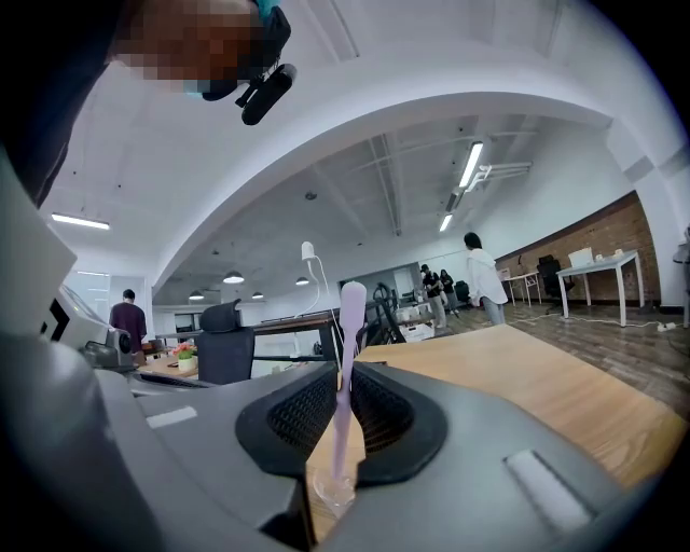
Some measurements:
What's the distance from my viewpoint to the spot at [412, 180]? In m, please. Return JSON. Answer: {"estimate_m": 2.99}
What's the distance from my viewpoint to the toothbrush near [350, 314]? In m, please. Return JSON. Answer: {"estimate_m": 0.10}
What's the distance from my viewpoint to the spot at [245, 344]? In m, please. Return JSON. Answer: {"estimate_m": 0.65}
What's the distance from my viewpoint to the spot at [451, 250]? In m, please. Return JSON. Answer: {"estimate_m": 4.43}
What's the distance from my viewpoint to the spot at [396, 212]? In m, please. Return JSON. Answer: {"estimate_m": 4.06}
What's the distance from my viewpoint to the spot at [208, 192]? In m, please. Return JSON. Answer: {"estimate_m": 1.45}
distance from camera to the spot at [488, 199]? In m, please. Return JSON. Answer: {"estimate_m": 3.19}
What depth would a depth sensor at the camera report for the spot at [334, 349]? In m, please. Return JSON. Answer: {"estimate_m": 0.79}
